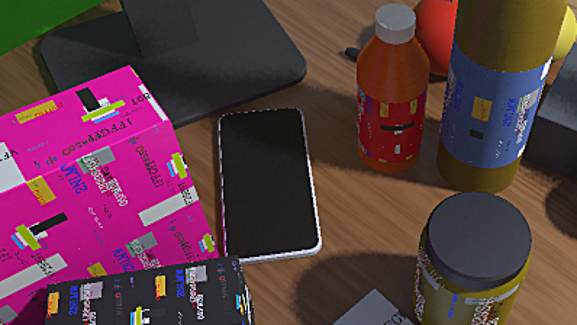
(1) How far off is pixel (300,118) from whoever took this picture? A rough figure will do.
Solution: 635mm
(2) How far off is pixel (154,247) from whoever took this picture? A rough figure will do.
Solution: 506mm
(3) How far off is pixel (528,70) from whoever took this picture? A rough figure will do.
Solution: 454mm
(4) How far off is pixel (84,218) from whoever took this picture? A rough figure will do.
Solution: 451mm
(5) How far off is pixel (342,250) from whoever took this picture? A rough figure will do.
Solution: 551mm
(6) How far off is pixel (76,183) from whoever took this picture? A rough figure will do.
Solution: 428mm
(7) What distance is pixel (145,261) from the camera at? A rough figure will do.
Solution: 513mm
